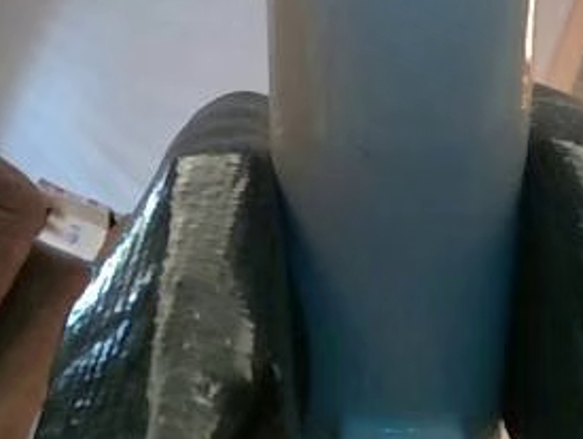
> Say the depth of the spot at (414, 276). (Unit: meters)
About 0.07 m.
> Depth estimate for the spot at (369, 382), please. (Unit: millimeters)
73 mm.
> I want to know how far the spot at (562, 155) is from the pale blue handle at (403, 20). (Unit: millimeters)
Best guess: 17 mm.
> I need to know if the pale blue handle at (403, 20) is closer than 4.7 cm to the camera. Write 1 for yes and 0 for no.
0
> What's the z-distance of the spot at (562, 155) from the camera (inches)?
Depth: 3 in.
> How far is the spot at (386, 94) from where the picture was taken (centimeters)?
Around 7 cm.
